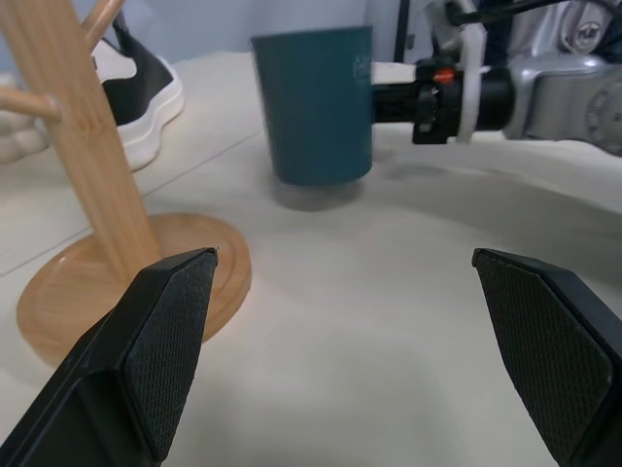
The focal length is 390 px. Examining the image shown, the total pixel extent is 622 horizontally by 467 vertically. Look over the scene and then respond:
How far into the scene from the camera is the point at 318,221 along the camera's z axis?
0.907ft

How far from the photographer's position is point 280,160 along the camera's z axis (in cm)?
28.0

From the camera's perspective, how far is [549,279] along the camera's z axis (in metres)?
0.07

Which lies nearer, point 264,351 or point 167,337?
point 167,337

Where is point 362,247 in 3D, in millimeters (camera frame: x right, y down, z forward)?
(33, 9, 250)

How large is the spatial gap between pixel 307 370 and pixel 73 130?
0.15 meters

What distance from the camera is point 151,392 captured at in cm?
6.4

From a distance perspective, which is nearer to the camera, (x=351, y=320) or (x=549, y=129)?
(x=351, y=320)

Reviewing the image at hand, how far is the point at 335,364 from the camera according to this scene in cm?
17.9

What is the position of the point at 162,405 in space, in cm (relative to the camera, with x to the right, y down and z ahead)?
(-2.6, 3.0, 6.8)

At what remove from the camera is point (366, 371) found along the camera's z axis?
174mm

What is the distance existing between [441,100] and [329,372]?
0.20 metres

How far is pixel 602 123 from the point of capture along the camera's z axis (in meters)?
0.24

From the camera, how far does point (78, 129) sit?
6.55 inches

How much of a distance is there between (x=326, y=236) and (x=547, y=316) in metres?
0.19

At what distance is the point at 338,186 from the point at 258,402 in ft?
0.63

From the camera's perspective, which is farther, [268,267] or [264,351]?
[268,267]
